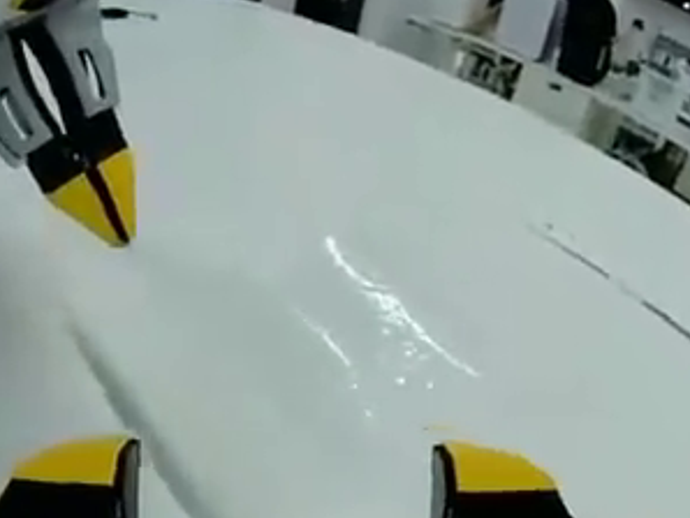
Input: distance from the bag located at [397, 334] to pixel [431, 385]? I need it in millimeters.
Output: 49 mm.
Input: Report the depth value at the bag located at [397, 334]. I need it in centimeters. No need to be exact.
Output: 35 cm.
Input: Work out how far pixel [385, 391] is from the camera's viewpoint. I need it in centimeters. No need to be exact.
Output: 31 cm.
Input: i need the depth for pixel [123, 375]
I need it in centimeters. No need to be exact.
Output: 25 cm.
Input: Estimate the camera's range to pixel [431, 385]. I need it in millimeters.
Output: 321 mm.
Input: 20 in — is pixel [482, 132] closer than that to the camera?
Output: No.
